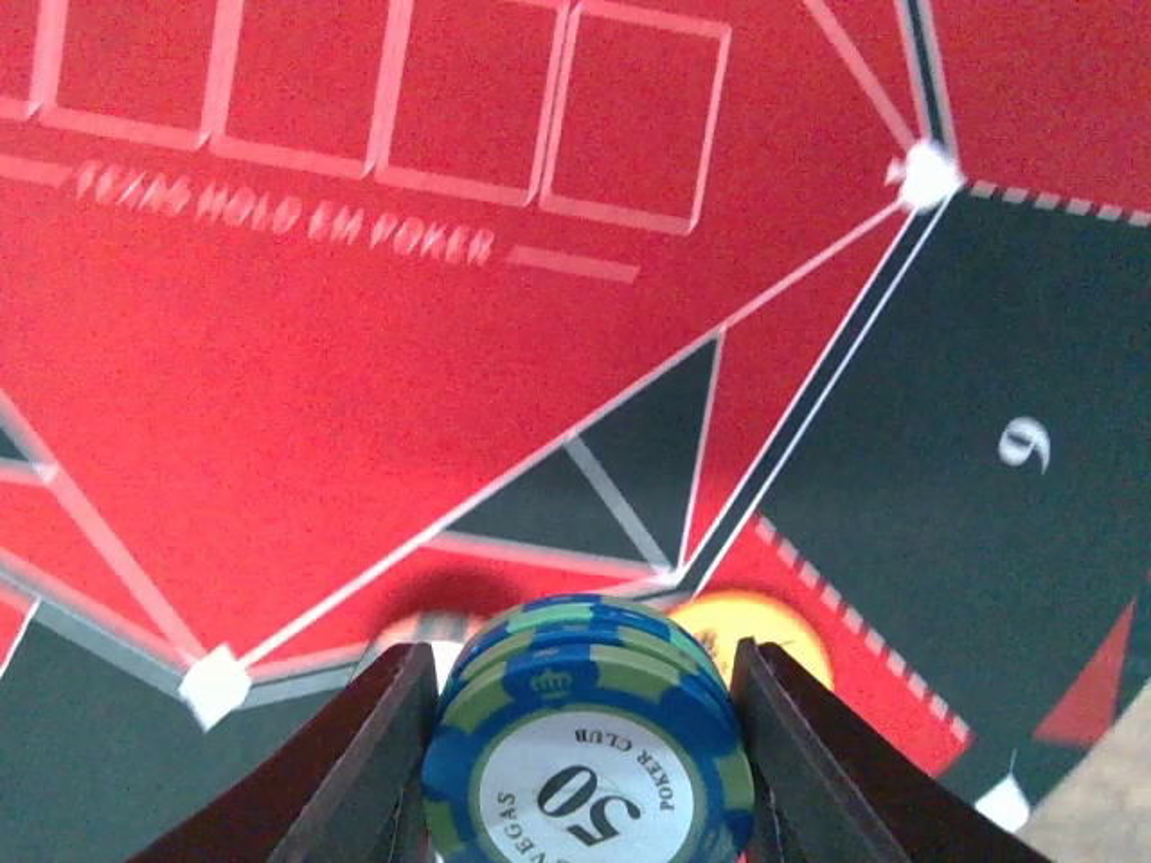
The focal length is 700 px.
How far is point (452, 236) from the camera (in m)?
0.158
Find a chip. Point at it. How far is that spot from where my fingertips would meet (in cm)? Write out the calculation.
Where the fingertips would meet: pixel (583, 684), depth ≈ 9.5 cm
Chip: pixel (578, 754), depth ≈ 8.1 cm
Ahead = object depth - fingertip depth = 8.1 - 9.5 = -1.4 cm
Right of the fingertips ≈ -0.1 cm
Down from the fingertips ≈ 0.3 cm
Distance = sqrt(ahead^2 + right^2 + down^2) = sqrt((-1.4)^2 + (-0.1)^2 + 0.3^2) = 1.4 cm
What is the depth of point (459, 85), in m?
0.156
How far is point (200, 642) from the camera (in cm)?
16.1
